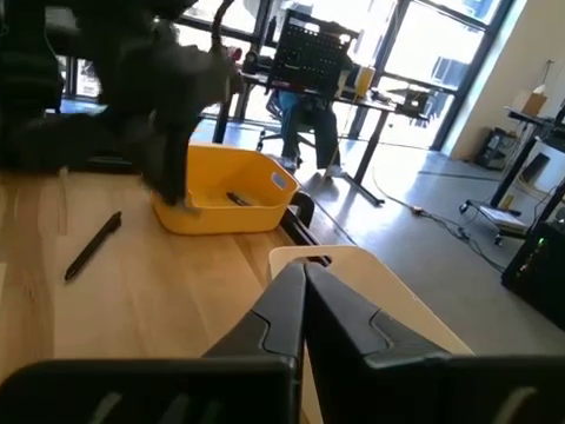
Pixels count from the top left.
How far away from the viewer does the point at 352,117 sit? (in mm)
4202 millimetres
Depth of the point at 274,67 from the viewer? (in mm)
2253 millimetres
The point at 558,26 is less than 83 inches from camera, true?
No
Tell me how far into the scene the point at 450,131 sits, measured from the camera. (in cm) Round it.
533 centimetres
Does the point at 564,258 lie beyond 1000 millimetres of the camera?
Yes
